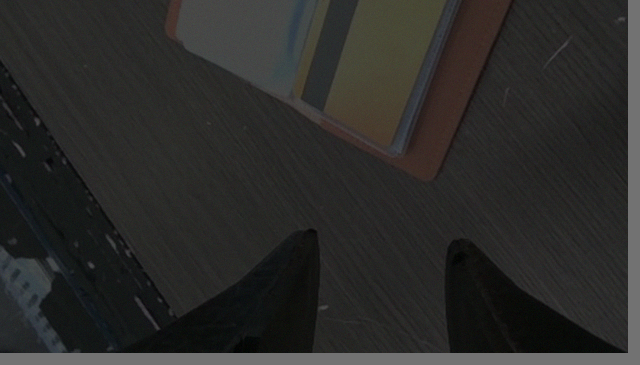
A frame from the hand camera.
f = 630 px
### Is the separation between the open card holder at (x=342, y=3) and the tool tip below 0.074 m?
Nope.

